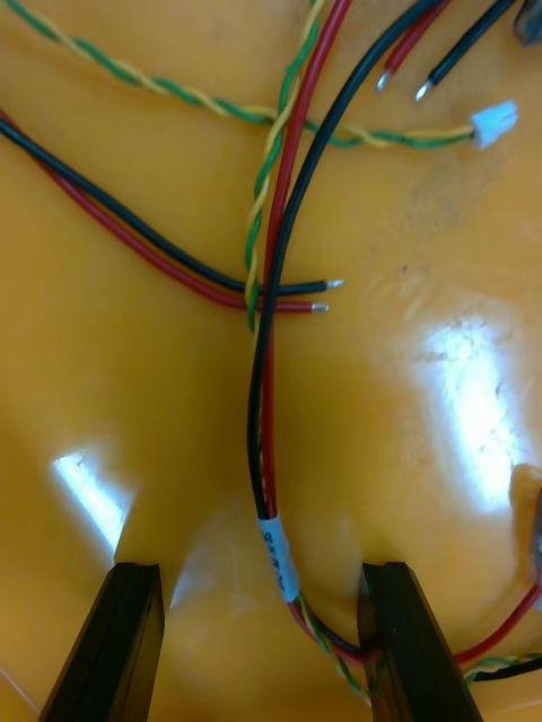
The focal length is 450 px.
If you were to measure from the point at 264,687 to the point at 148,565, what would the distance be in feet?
0.17

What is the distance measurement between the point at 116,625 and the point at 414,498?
6.3cm

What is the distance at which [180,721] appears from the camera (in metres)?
0.12

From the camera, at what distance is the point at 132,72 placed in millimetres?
62

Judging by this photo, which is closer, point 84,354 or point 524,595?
point 84,354

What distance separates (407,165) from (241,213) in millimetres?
26

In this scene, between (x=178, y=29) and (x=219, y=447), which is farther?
(x=219, y=447)

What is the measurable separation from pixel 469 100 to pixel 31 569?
12.4cm

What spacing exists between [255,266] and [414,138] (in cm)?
3.0

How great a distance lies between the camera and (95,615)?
8.4 centimetres

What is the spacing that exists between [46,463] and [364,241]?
7.4 centimetres

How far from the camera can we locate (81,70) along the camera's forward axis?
0.207ft

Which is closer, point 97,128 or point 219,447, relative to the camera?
point 97,128

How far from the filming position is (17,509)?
0.09m

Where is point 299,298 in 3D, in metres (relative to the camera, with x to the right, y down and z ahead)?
(0.007, -0.011, 0.076)

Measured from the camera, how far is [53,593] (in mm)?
103

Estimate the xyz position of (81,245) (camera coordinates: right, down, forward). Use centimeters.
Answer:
(-2.9, -1.9, 7.3)

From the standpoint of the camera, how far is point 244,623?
10.6 cm

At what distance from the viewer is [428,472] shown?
0.09 meters

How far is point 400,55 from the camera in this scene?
2.42 inches

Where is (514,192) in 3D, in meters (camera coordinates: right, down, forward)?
(0.039, -0.026, 0.069)
